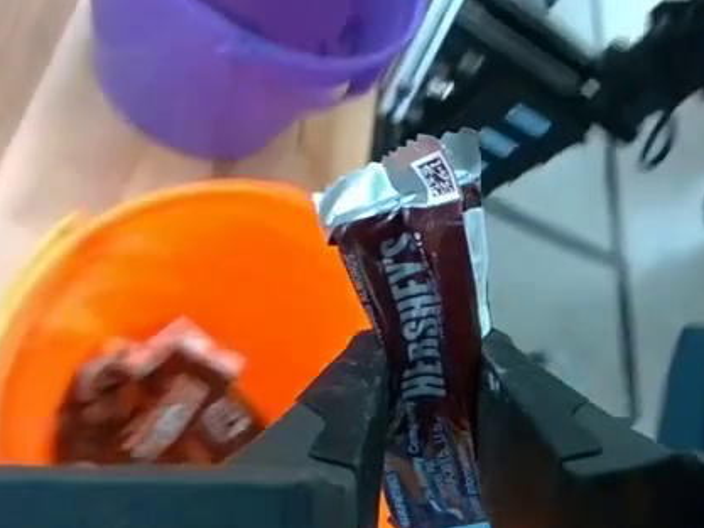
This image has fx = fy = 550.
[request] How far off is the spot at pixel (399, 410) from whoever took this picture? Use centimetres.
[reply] The depth of the spot at pixel (399, 410) is 9.6 centimeters.
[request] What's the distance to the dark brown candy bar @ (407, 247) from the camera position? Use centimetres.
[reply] From the viewpoint of this photo, the dark brown candy bar @ (407, 247) is 8.7 centimeters away.
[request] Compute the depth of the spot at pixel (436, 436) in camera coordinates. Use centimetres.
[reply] The spot at pixel (436, 436) lies at roughly 9.7 centimeters from the camera.
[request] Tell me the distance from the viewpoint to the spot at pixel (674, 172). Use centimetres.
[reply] Measured from the camera, the spot at pixel (674, 172) is 254.9 centimeters away.
